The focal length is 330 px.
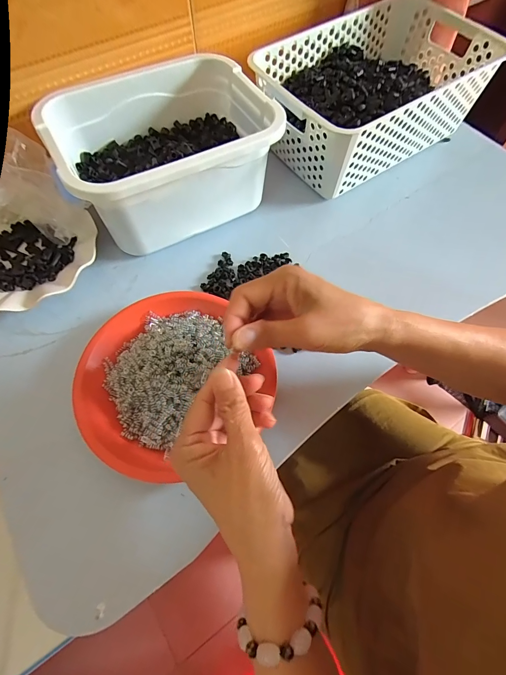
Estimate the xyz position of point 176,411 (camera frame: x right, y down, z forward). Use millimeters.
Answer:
(-73, 70, 311)

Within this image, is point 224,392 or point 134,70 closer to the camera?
point 224,392

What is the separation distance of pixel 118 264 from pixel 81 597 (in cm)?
34.2

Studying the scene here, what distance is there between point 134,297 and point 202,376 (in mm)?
153

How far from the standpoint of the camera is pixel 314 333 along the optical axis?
0.24 m

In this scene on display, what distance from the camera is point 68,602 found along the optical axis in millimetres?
262

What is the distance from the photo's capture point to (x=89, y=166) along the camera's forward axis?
423 mm

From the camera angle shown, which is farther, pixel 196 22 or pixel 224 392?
pixel 196 22

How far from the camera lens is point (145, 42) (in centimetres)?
39.4

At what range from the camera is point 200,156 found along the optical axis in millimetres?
332

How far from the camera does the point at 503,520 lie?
0.20m

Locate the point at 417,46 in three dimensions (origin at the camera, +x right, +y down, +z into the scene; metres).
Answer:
(0.255, -0.452, 0.507)

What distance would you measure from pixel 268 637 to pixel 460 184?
0.59 meters

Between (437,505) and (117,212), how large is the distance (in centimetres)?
41.7

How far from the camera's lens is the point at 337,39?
0.47m

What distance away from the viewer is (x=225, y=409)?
0.23m

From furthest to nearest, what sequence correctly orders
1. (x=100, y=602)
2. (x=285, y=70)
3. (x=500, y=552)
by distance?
(x=285, y=70) → (x=100, y=602) → (x=500, y=552)

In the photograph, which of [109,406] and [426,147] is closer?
[109,406]

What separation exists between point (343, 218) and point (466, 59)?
29.3 centimetres

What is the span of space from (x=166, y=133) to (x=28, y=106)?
15.6cm

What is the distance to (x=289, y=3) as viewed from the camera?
45.0 centimetres

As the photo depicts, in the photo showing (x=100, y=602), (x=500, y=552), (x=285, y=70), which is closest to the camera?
(x=500, y=552)

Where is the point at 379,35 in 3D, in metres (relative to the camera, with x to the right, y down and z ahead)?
(0.194, -0.465, 0.503)
